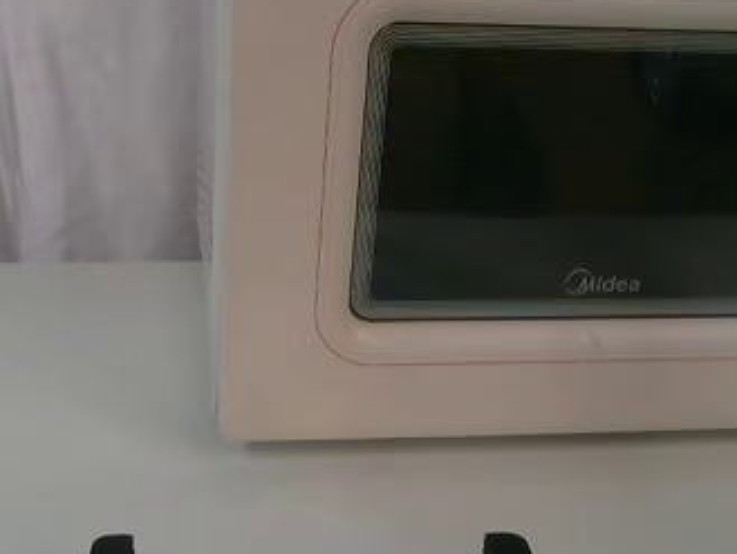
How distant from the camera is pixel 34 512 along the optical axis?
35.2 centimetres

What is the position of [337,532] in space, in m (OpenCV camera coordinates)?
(-0.013, 0.102, 0.360)

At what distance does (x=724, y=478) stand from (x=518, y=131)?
0.187 metres

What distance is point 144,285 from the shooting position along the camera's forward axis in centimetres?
57.7

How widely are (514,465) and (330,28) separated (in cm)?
21.4

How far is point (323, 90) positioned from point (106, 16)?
1.119 feet

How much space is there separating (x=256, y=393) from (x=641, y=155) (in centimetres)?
18.9

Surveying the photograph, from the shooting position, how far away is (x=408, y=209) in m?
0.368

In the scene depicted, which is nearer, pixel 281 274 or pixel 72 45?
pixel 281 274

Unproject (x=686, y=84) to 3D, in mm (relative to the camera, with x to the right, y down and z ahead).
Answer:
(127, -78, 373)

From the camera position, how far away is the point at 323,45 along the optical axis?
0.328 metres

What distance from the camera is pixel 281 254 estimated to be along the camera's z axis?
0.358 metres

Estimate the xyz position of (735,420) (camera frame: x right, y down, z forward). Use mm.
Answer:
(172, 67, 443)

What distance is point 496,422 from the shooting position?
0.415m

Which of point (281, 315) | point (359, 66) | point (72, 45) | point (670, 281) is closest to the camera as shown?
point (359, 66)

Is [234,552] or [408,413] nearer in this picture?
[234,552]

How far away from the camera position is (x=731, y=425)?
0.444 m

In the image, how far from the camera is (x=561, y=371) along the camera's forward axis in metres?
0.410

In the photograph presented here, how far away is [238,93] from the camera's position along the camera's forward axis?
0.328 m

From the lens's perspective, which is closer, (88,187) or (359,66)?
(359,66)

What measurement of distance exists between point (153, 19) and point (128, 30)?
0.063 feet

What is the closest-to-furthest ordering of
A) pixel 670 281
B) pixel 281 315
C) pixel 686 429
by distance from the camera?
pixel 281 315, pixel 670 281, pixel 686 429

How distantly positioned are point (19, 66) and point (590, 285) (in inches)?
16.90
